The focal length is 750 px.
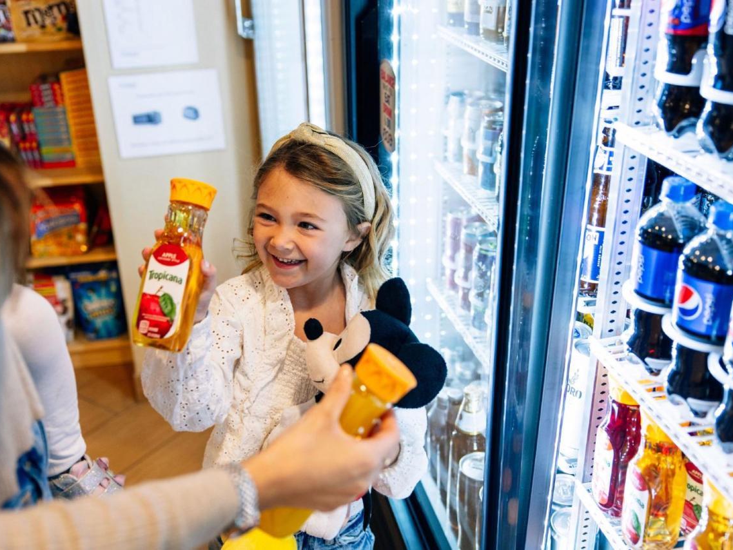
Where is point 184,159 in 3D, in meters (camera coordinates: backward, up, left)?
(-2.87, 0.44, 0.70)

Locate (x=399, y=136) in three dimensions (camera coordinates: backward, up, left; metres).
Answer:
(-2.02, 0.37, -0.09)

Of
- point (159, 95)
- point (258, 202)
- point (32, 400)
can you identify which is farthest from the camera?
point (159, 95)

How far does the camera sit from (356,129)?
2.09 meters

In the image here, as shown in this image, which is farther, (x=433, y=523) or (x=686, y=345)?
(x=433, y=523)

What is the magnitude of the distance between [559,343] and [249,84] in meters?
1.93

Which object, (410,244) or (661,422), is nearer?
(661,422)

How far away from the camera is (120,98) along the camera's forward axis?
2696 millimetres

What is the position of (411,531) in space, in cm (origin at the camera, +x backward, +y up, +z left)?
(-213, -72, -13)

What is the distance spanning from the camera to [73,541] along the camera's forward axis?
691 mm

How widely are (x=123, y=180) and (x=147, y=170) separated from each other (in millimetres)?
99

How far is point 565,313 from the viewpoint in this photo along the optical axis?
128 centimetres

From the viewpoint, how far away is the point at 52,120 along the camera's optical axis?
10.1 feet

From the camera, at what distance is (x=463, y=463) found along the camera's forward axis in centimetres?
209

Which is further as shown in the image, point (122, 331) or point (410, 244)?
point (122, 331)

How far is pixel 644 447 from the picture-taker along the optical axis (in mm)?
1316

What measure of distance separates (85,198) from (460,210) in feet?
6.52

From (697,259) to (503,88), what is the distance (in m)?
1.03

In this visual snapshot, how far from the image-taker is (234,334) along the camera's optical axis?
1547mm

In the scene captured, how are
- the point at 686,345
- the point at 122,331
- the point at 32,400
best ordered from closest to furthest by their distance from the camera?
the point at 32,400 < the point at 686,345 < the point at 122,331

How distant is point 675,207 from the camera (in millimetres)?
1160

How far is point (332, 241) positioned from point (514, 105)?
0.50 metres

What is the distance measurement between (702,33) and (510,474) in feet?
2.78
